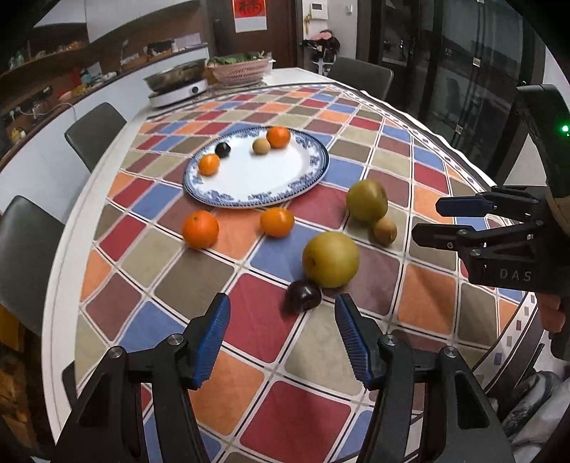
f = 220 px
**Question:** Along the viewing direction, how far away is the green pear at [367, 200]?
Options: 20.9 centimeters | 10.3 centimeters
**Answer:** 20.9 centimeters

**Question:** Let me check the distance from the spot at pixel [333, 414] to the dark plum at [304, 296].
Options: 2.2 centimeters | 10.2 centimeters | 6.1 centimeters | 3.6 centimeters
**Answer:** 10.2 centimeters

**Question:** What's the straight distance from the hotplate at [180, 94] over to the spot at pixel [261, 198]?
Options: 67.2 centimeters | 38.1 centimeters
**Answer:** 67.2 centimeters

